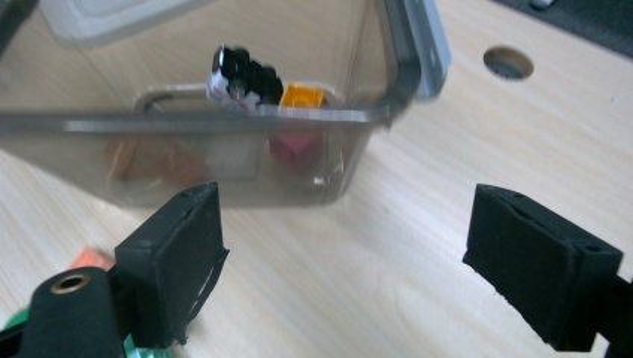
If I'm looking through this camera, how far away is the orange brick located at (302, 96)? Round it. 28 cm, roughly.
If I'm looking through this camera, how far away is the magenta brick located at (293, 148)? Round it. 17 cm, roughly.
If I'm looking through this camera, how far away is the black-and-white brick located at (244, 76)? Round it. 26 cm, roughly.
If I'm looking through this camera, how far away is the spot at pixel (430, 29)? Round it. 17 cm, roughly.
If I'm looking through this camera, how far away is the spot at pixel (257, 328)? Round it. 21 cm, roughly.
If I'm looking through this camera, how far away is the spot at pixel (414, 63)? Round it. 15 cm, roughly.
